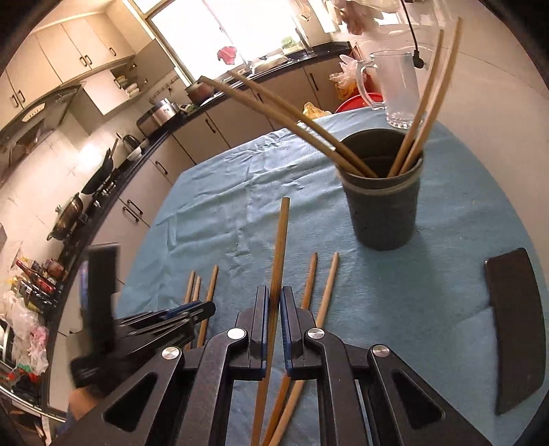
The distance from the surface at (126, 244) to the surface at (301, 262) is 108.8 cm.
Looking through the camera, the surface at (114, 104) is about 109.0 cm away.
Of the two, the surface at (301, 262) and the surface at (422, 99), the one nearest the camera is the surface at (422, 99).
The depth of the surface at (433, 235) is 18.0 cm.
The distance from the camera to the surface at (327, 251) comes out to 23.2 cm.
Between the surface at (126, 244) and the surface at (139, 108), the greater distance from the camera belongs to the surface at (139, 108).
